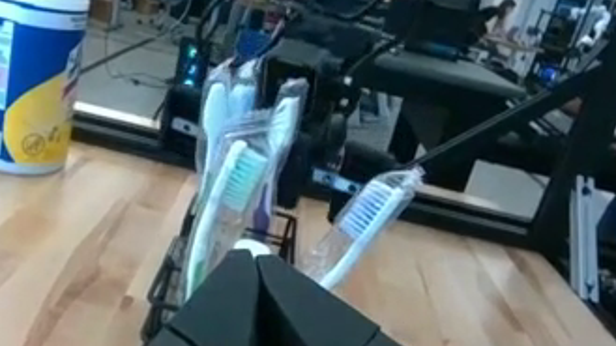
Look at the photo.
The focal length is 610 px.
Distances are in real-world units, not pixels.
<question>How far is the spot at pixel (146,150) away from the spot at pixel (480,285)?</question>
<answer>The distance is about 45.7cm.</answer>
<question>How far is the spot at pixel (137,326) away from the spot at pixel (298,161)?</question>
<answer>The distance is about 18.1cm.</answer>
<question>How far is the spot at pixel (45,27) away from the spot at pixel (429,197)?</question>
<answer>The distance is about 58.8cm.</answer>
<question>the spot at pixel (480,285) further than 200cm from cam</question>
<answer>Nope.</answer>
<question>What depth would a depth sensor at the camera report for the spot at pixel (427,307)?</question>
<answer>I'd estimate 64.6cm.</answer>
<question>The spot at pixel (429,197) vs the spot at pixel (298,161), which is nearer the lens?</question>
<answer>Going with the spot at pixel (298,161).</answer>
<question>The spot at pixel (45,27) is how far from the camera?</question>
<answer>Roughly 59.2cm.</answer>
<question>Check: the spot at pixel (146,150) nearer than 100cm to camera?</question>
<answer>Yep.</answer>
